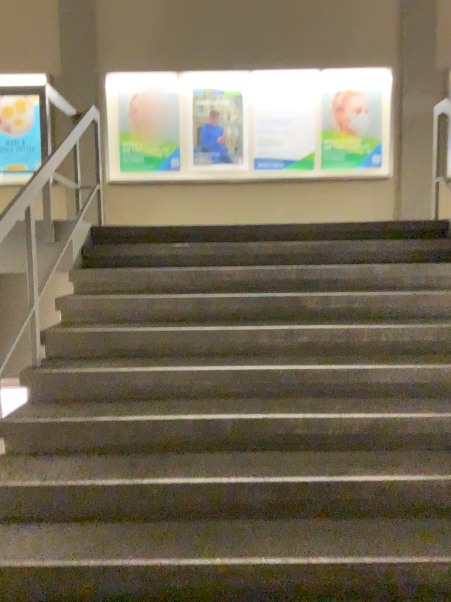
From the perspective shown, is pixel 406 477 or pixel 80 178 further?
pixel 80 178

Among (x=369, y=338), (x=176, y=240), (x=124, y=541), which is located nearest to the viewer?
(x=124, y=541)

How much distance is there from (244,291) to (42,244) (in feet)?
4.47

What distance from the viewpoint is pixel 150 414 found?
7.63 feet

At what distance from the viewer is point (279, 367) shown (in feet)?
8.16

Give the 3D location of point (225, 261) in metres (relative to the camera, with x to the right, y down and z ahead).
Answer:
(0.01, -0.24, 3.59)

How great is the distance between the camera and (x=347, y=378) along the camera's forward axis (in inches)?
97.9

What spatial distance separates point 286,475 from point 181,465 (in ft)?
1.49

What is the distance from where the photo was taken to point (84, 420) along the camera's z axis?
88.7 inches

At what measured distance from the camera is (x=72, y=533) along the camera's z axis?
6.34 feet

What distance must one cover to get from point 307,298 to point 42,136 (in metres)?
2.05

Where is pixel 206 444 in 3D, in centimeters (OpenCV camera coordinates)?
(-8, 68, 225)

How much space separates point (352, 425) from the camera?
7.58 feet

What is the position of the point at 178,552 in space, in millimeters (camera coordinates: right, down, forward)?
(-165, 925, 1781)

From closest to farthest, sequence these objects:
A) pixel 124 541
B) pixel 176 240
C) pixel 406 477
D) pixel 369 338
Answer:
pixel 124 541 → pixel 406 477 → pixel 369 338 → pixel 176 240

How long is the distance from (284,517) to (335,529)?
0.21m

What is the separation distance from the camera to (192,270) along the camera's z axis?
3521 mm

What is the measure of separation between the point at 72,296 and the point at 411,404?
2.16 metres

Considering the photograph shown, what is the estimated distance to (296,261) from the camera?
11.7 feet

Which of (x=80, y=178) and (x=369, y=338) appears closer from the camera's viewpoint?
(x=369, y=338)

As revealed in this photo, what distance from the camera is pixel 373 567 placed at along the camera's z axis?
1767mm

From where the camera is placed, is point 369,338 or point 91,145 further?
point 91,145

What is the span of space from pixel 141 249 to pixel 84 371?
1372mm
